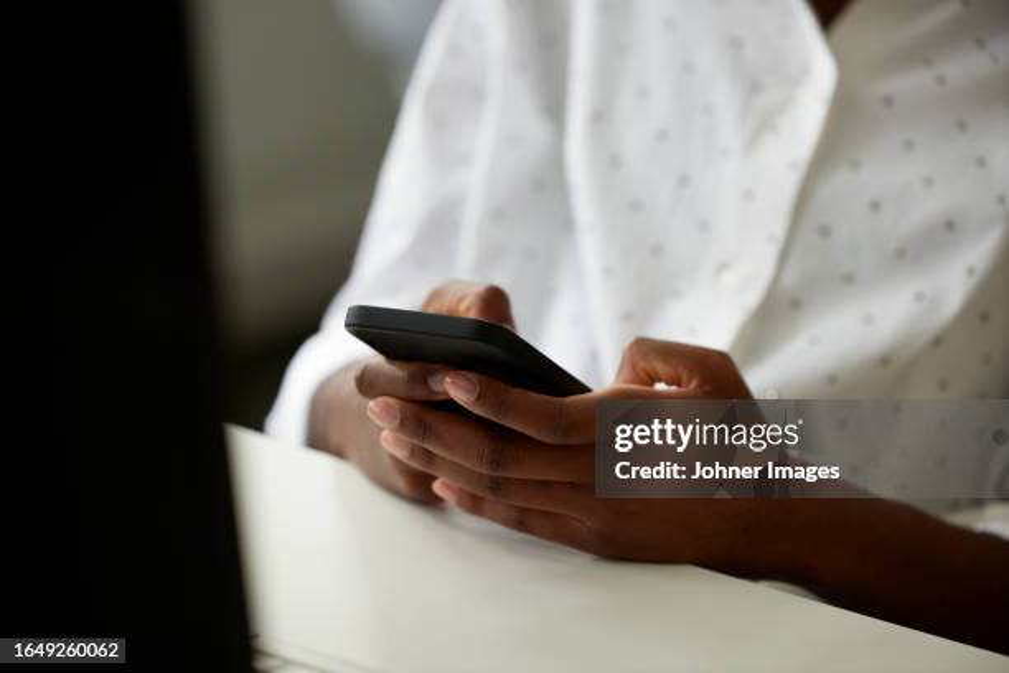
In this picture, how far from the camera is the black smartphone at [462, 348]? about 743 mm
